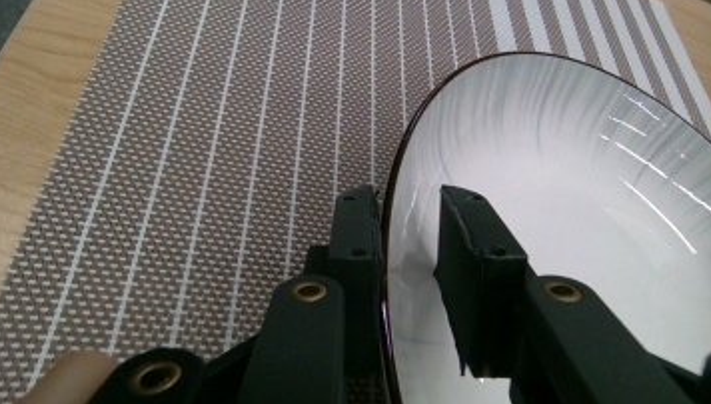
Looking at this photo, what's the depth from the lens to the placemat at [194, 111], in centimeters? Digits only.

13.5

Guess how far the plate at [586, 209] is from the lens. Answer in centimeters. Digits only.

16.4

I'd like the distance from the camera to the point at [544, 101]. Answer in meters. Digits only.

0.157

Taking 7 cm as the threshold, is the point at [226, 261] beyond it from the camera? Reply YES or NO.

YES

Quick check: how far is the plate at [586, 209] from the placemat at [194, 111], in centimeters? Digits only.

14.5

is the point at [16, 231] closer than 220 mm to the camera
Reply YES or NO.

YES

